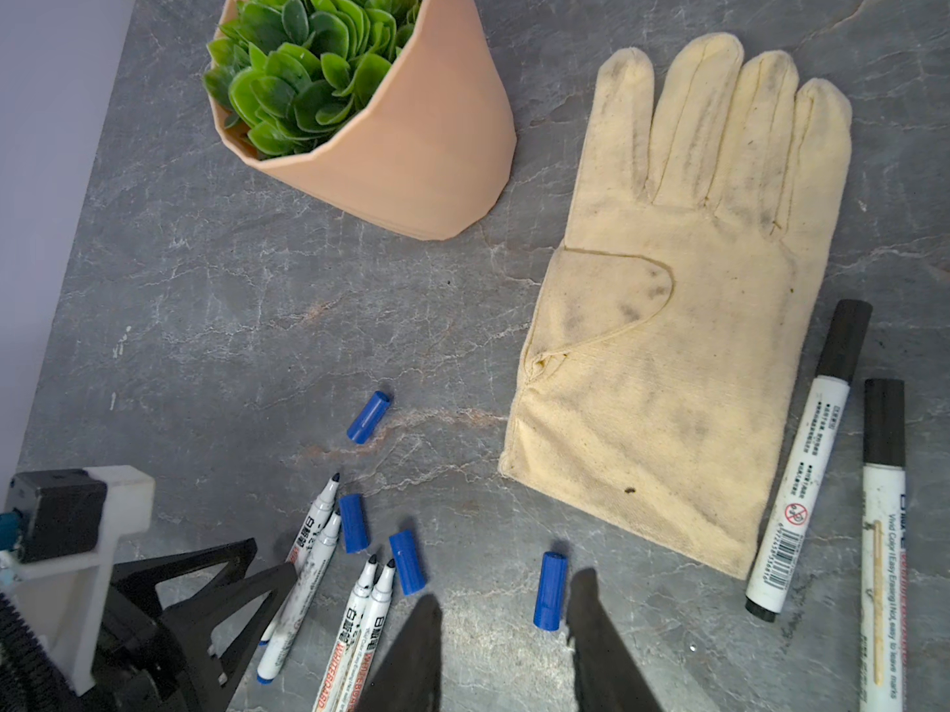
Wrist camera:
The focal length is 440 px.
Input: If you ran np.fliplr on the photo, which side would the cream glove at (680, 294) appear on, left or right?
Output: left
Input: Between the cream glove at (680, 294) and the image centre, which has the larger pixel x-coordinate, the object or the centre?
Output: the object
